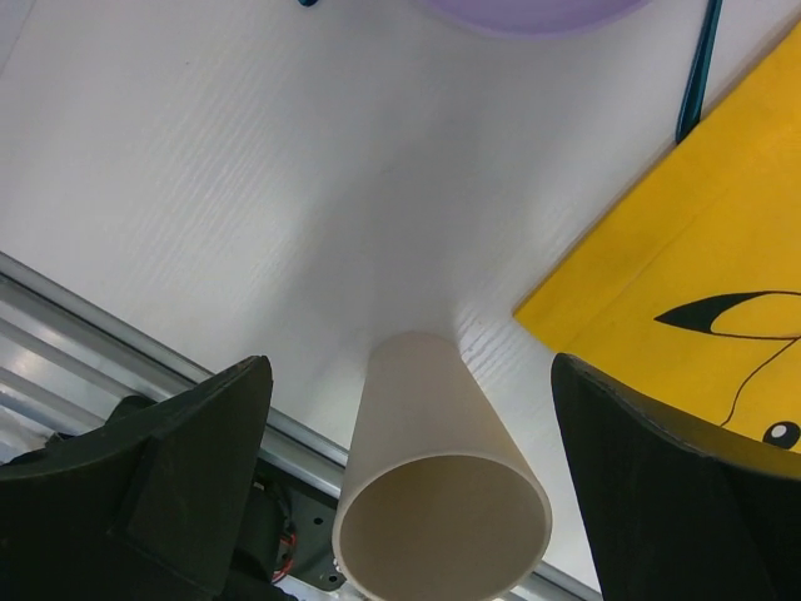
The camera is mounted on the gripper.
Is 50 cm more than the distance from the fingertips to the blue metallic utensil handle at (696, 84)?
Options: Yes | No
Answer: Yes
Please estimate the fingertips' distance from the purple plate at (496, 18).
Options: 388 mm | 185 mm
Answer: 185 mm
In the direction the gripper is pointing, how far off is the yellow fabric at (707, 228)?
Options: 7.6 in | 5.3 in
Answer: 5.3 in
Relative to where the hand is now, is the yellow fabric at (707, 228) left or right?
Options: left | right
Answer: right
